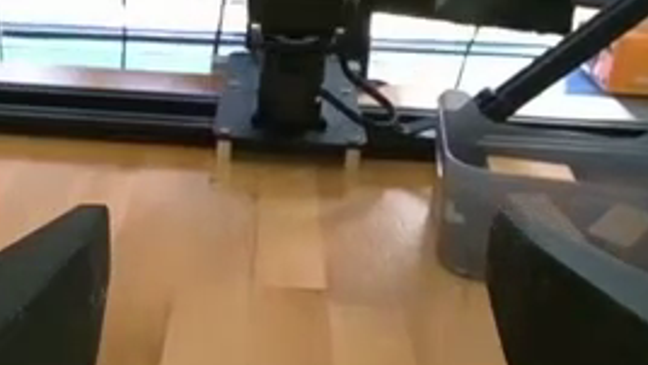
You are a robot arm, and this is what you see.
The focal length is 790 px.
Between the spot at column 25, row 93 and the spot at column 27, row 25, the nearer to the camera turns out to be the spot at column 25, row 93.
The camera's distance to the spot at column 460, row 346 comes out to 0.46 m.
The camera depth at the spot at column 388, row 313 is 0.48 m.
